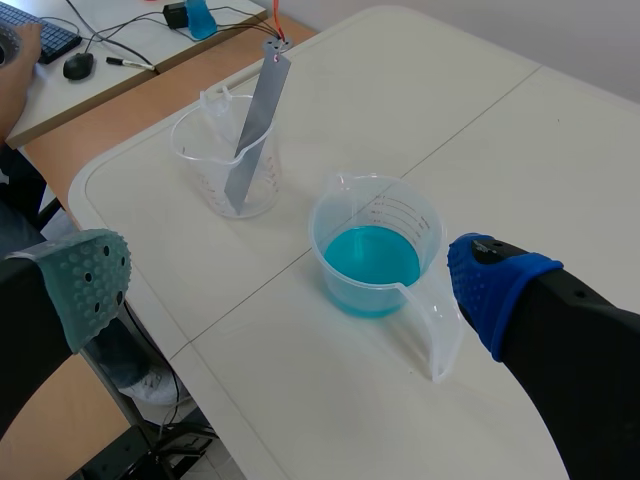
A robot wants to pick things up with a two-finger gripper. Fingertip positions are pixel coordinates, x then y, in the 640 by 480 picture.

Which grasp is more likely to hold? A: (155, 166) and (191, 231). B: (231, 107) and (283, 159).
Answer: B

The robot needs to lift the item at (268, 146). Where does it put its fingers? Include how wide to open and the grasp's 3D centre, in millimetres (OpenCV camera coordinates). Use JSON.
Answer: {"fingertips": [[234, 114], [279, 155]], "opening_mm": 72, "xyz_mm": [-61, -91, 344]}

